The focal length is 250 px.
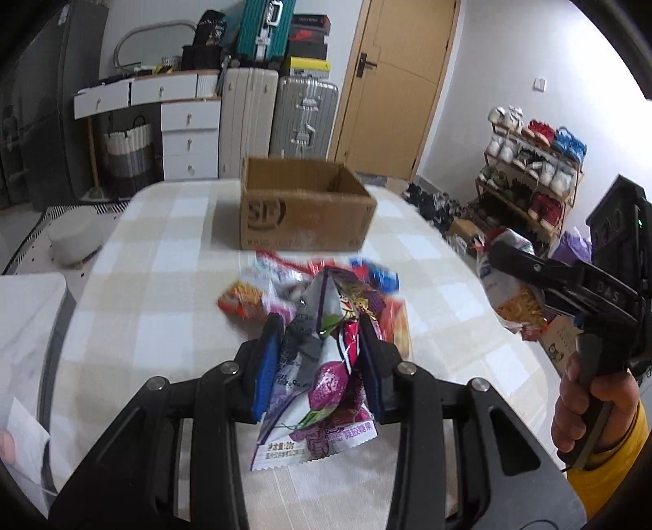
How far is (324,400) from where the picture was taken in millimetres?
86

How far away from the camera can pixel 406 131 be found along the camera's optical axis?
2.351m

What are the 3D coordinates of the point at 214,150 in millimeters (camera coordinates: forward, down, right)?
(1421, -690, -674)

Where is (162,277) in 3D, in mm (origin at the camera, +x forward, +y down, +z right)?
(335, 32, -243)

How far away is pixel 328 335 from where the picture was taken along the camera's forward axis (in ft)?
0.324

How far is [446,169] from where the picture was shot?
2.370 meters

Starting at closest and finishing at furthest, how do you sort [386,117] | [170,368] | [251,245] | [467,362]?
[170,368] < [467,362] < [251,245] < [386,117]

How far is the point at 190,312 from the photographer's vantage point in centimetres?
30.3

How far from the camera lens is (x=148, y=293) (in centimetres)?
30.5

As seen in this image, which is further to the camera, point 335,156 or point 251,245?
point 335,156

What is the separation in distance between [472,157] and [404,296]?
2351mm

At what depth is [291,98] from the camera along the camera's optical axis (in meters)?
1.299

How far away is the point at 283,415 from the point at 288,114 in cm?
159.8

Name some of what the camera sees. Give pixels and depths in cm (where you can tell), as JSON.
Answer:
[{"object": "door", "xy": [399, 78], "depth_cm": 189.7}, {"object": "checked table", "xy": [163, 261], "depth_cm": 36.2}, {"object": "white stool", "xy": [75, 241]}, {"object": "open cardboard box", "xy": [304, 212], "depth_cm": 38.2}, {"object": "shoe rack", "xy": [530, 175]}]

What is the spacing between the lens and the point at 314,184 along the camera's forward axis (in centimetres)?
52.5

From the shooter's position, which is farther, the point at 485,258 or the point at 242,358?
the point at 485,258

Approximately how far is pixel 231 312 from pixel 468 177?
253.5 cm

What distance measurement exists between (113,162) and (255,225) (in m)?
1.668
